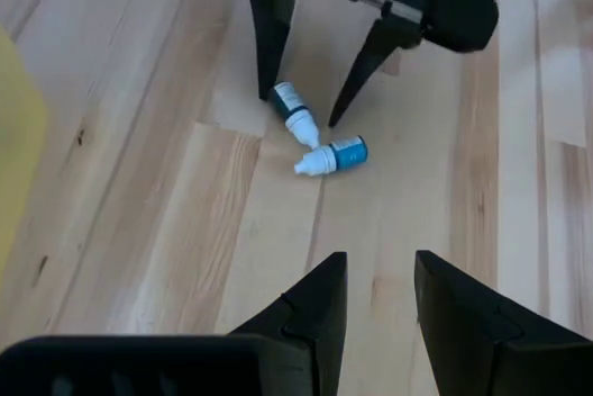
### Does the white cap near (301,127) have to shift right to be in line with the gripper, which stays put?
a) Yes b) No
a) Yes

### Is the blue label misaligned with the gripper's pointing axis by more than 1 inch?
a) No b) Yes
a) No

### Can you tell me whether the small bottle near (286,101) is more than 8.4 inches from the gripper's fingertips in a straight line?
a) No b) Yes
a) No

